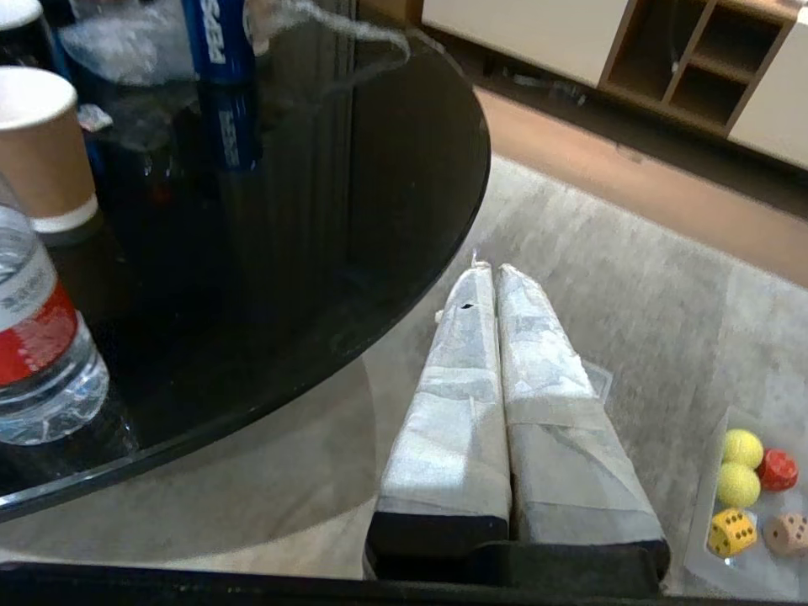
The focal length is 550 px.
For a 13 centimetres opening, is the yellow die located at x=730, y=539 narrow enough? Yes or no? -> Yes
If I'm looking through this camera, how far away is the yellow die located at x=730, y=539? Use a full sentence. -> From where the picture was taken, the yellow die located at x=730, y=539 is about 74.6 centimetres away.
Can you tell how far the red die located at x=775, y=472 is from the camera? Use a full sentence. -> The red die located at x=775, y=472 lies at roughly 83.2 centimetres from the camera.
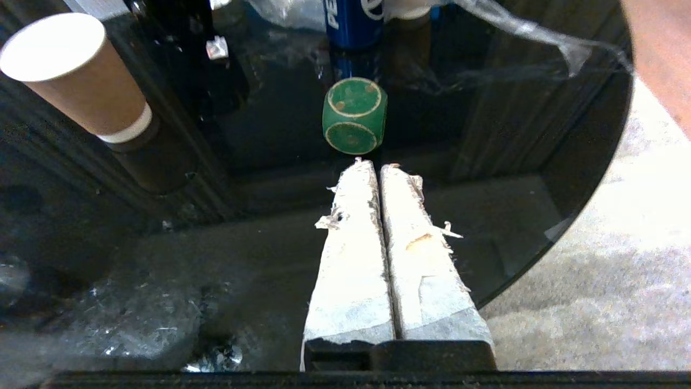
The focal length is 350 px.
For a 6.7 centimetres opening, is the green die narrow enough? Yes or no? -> Yes
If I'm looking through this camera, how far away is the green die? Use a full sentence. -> From where the picture was taken, the green die is about 28.1 centimetres away.
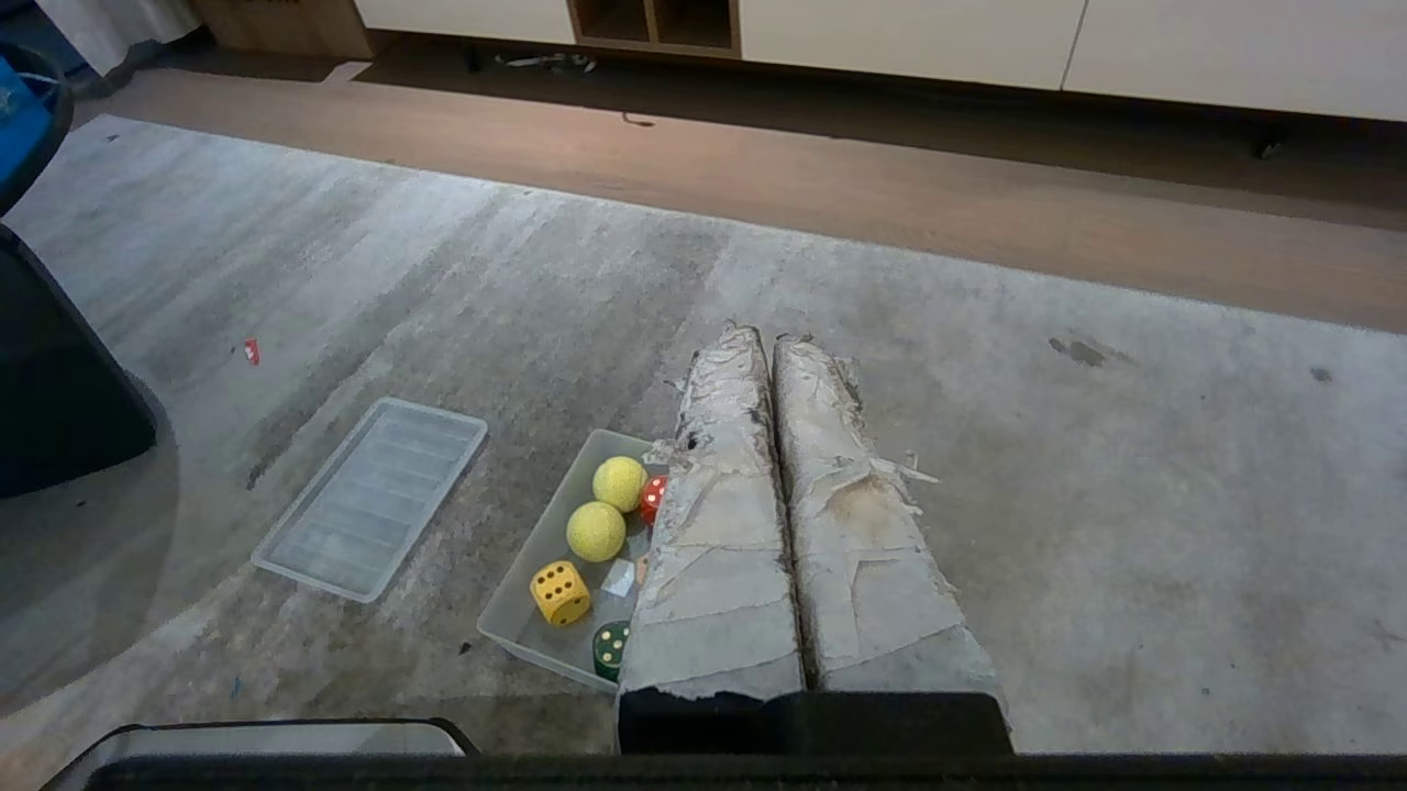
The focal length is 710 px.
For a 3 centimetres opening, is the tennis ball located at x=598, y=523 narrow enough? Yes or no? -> No
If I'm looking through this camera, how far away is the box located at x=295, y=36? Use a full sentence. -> From where the picture was taken, the box located at x=295, y=36 is about 184.7 centimetres away.
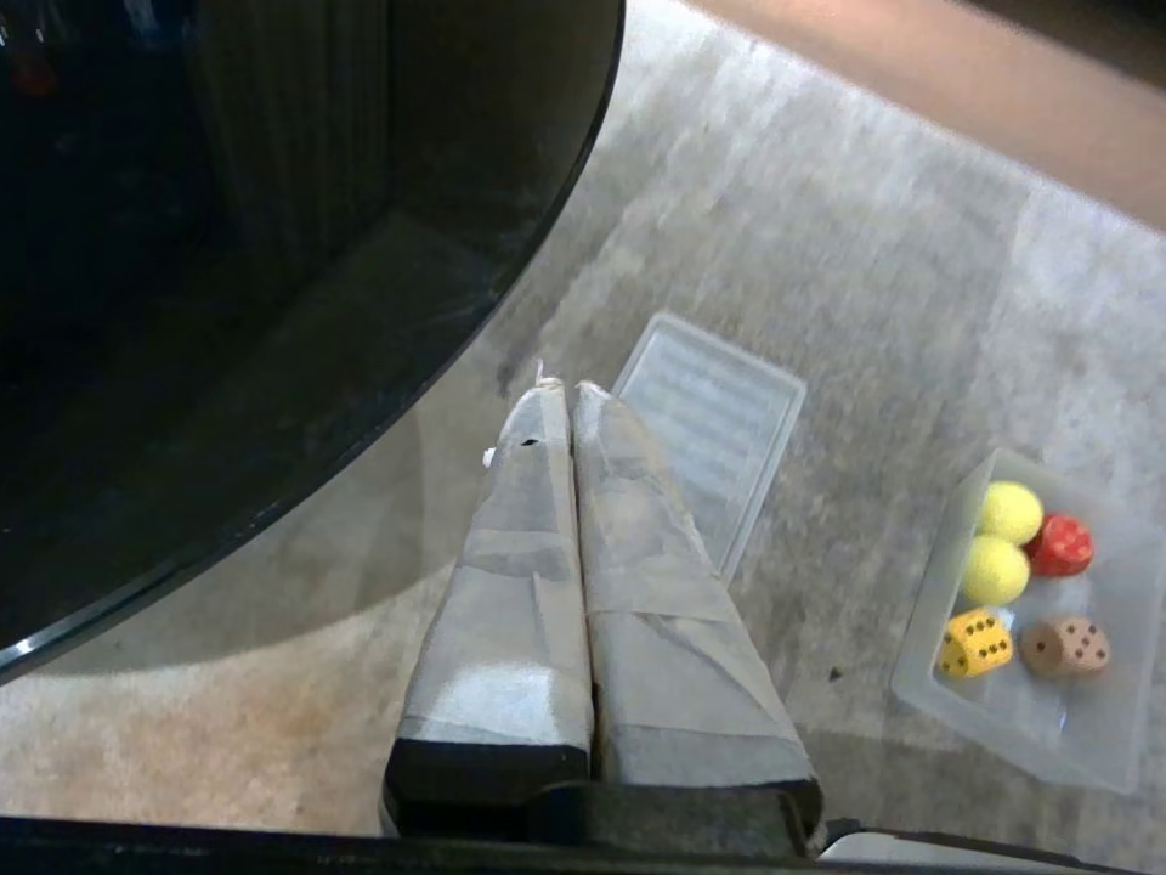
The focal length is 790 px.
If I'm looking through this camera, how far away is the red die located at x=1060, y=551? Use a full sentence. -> From where the picture was taken, the red die located at x=1060, y=551 is about 75.2 centimetres away.
